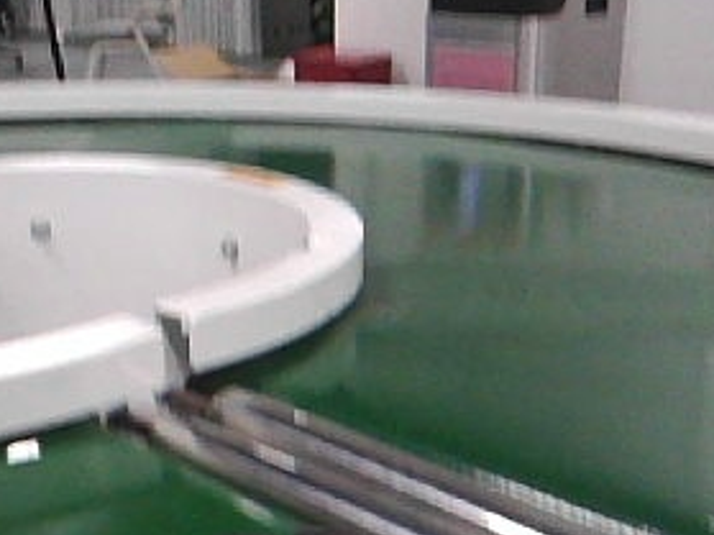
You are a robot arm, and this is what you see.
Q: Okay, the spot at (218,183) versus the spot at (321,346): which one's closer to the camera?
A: spot at (321,346)
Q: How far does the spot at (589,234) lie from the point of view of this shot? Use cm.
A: 108.2
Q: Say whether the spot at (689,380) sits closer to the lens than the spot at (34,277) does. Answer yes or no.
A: Yes.
